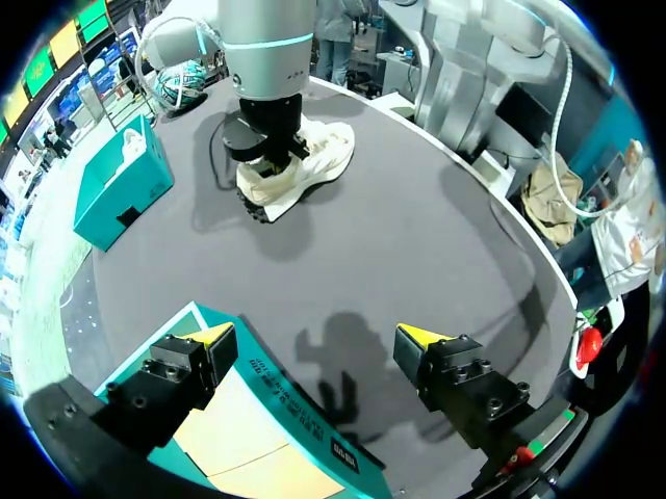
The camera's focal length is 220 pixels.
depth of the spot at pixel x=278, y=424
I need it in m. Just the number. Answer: 0.156
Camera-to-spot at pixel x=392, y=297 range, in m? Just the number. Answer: 0.345
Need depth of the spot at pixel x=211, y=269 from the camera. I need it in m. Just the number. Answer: 0.367
